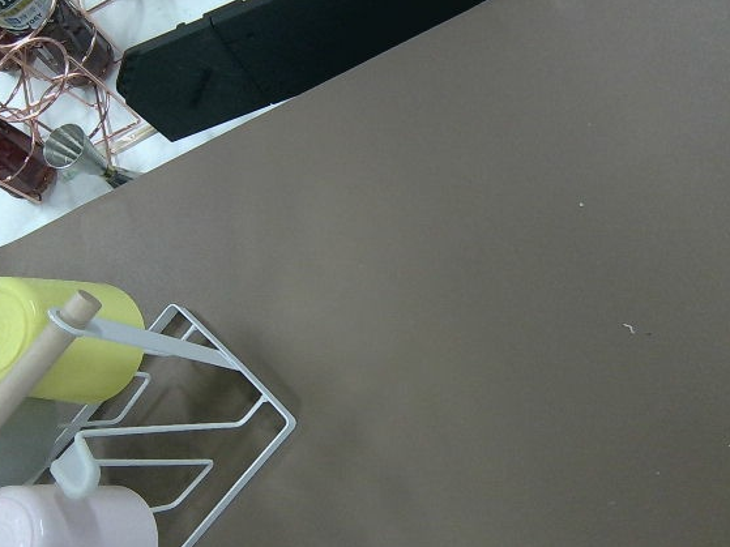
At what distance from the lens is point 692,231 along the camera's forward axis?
0.385 meters

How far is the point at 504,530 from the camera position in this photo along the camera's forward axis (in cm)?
36.7

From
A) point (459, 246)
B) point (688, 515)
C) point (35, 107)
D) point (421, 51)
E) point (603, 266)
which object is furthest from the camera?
point (35, 107)

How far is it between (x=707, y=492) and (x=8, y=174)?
2.112 ft

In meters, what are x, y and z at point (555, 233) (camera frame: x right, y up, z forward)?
(0.127, 0.027, 0.406)

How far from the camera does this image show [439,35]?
18.30 inches

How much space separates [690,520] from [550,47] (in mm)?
322

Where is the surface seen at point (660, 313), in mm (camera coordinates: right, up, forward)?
(182, -25, 377)

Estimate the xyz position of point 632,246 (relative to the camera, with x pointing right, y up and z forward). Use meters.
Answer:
(0.171, 0.018, 0.391)

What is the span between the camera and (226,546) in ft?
1.332

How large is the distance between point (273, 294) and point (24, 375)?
19.5 centimetres

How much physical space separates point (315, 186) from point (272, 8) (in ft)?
0.449

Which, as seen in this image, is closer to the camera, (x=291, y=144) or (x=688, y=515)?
(x=688, y=515)

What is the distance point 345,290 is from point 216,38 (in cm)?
22.3

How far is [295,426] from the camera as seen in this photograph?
41.5 centimetres

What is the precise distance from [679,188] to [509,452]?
7.91 inches

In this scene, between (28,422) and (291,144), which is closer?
(28,422)

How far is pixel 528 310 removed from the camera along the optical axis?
39.7cm

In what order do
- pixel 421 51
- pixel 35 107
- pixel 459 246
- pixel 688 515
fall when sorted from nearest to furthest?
pixel 688 515, pixel 459 246, pixel 421 51, pixel 35 107

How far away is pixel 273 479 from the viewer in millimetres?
410

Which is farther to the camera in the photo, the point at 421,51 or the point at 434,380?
the point at 421,51

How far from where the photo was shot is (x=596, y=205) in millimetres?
404

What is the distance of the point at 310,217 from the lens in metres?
0.453
